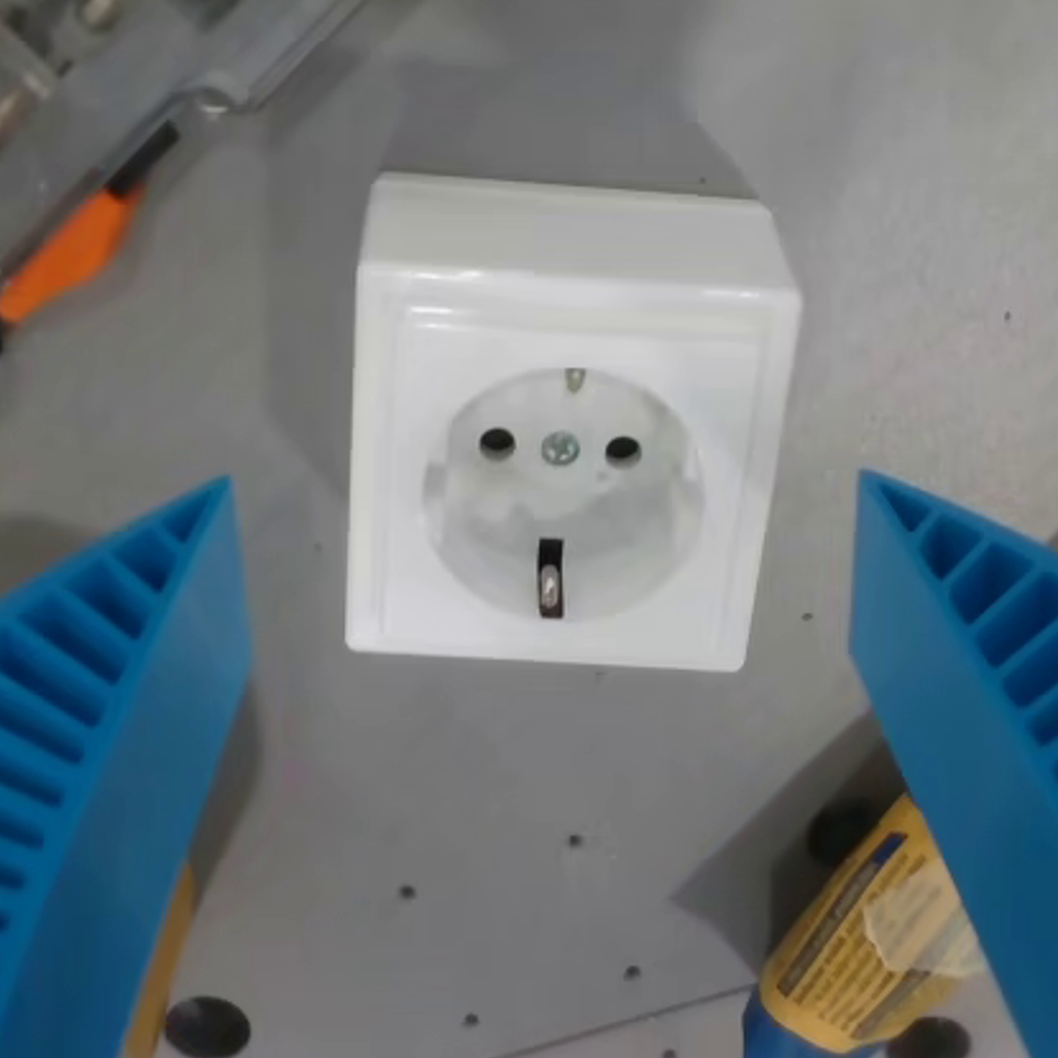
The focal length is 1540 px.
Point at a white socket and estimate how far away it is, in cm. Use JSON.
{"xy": [576, 351], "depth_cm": 21.1}
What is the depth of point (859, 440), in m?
0.271
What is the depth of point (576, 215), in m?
0.235
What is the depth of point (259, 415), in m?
0.265
